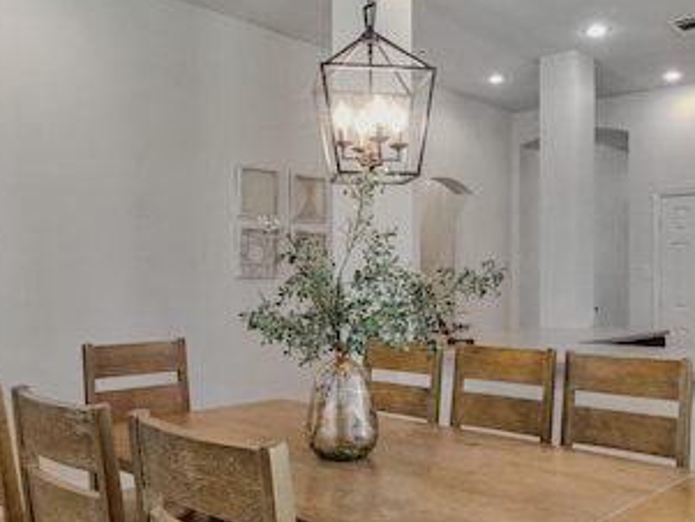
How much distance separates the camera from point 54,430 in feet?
4.87

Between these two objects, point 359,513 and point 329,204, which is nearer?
point 359,513

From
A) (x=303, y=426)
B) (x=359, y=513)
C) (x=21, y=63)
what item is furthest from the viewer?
(x=21, y=63)

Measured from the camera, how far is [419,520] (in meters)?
1.42

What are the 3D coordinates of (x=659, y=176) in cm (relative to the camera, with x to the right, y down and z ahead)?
(279, -75, 654)

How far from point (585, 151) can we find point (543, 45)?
2.70 feet

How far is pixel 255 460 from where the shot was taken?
1.06m

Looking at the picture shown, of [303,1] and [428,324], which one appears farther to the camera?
[303,1]

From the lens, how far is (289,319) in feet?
6.14

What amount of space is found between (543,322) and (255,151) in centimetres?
241

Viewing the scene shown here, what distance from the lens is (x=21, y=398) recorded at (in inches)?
60.8

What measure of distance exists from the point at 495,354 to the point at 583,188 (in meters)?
3.31

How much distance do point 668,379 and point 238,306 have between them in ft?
10.8

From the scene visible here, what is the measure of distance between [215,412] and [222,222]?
7.86 ft

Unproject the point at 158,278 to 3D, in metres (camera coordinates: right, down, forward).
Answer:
(-1.12, 0.11, 4.52)

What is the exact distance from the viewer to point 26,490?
5.21ft

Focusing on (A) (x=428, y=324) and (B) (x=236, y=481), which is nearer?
(B) (x=236, y=481)

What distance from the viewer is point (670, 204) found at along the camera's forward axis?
21.3 ft

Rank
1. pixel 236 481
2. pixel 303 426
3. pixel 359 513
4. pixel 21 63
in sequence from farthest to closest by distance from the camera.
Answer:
pixel 21 63
pixel 303 426
pixel 359 513
pixel 236 481

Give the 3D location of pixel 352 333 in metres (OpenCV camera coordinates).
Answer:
(0.01, 0.18, 1.82)

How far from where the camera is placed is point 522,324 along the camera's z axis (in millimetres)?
7589

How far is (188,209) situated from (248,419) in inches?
97.3

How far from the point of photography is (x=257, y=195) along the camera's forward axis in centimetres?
500
